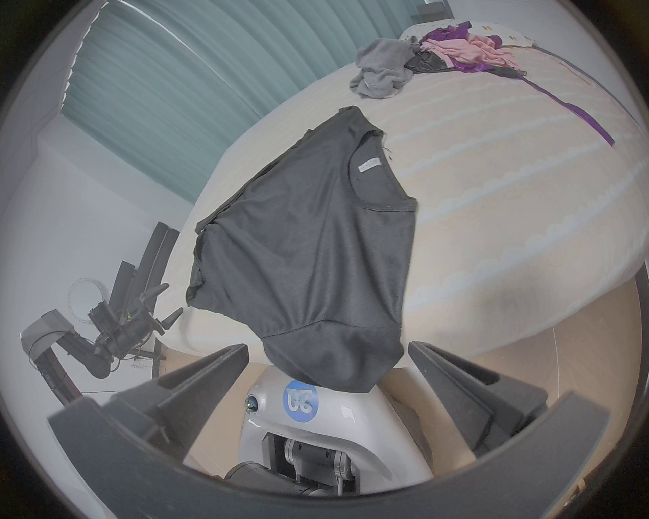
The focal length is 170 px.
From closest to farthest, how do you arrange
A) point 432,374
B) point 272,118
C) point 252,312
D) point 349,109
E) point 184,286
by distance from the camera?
1. point 432,374
2. point 252,312
3. point 349,109
4. point 184,286
5. point 272,118

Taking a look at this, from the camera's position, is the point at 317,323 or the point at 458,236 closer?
the point at 458,236

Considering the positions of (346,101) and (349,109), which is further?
(346,101)

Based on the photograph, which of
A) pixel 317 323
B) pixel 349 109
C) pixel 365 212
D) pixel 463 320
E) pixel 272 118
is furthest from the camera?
pixel 272 118

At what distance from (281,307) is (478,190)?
0.265 meters

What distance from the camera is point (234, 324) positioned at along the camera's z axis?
0.253m

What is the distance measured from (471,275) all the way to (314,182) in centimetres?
25.5

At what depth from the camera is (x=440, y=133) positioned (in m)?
0.190

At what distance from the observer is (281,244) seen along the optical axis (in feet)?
0.841

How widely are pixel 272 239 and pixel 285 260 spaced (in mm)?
57

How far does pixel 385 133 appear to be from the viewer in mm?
246

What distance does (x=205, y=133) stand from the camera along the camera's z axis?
1295 millimetres

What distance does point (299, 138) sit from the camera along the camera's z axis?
41.7 centimetres

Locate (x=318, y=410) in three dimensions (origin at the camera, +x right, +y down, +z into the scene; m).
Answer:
(-0.011, 0.306, 0.288)

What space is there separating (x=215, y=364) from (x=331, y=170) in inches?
11.27

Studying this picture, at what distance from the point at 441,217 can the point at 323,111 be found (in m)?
0.507

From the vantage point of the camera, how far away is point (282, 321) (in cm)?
20.4

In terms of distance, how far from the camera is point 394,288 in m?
0.155

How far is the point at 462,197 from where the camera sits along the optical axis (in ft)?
0.484

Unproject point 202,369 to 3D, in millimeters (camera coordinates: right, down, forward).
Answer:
(-51, 46, 57)

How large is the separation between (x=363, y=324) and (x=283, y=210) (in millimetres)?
229

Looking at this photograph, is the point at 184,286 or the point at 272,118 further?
the point at 272,118

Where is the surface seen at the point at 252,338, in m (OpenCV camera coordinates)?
(-0.102, 0.112, 0.226)
